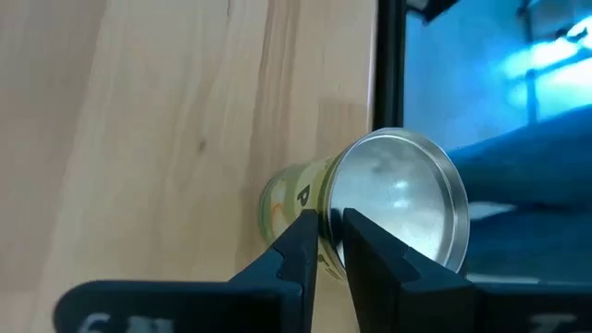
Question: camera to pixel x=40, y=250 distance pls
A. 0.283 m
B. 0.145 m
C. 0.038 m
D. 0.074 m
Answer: B

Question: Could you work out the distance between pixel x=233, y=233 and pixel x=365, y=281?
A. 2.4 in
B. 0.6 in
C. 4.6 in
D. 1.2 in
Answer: C

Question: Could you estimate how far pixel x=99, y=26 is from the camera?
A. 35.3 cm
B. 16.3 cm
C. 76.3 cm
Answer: B

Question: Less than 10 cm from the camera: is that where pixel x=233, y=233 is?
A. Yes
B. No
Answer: B

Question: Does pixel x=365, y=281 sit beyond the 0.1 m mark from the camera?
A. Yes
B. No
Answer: B

